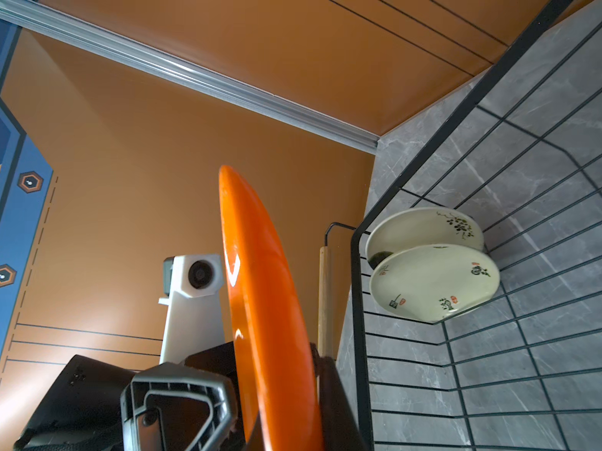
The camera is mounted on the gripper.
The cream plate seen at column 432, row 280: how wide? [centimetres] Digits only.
15

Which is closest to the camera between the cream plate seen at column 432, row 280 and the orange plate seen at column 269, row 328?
orange plate

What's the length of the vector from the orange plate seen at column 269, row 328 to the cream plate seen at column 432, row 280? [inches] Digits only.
13

